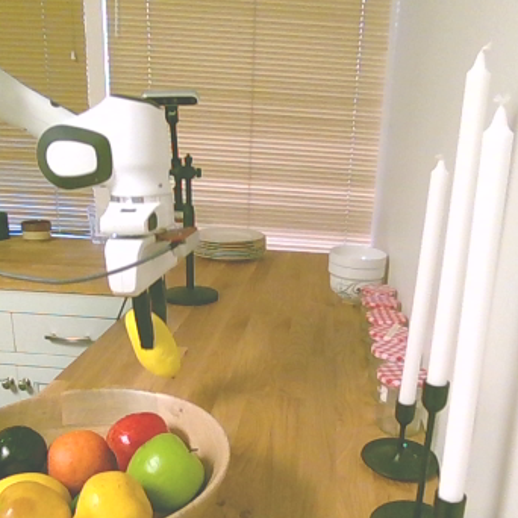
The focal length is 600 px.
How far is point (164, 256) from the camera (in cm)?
88.4
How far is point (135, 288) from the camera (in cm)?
77.7
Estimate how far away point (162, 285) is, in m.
0.904
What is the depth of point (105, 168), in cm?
78.0
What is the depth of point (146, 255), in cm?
81.6
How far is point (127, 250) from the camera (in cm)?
76.5
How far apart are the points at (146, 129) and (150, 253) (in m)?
0.166
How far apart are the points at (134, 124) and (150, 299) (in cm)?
23.7
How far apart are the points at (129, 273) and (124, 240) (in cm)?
4.4
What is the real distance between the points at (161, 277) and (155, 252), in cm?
5.7
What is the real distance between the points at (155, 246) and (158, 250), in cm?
1.0
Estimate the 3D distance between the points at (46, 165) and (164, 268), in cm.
21.2
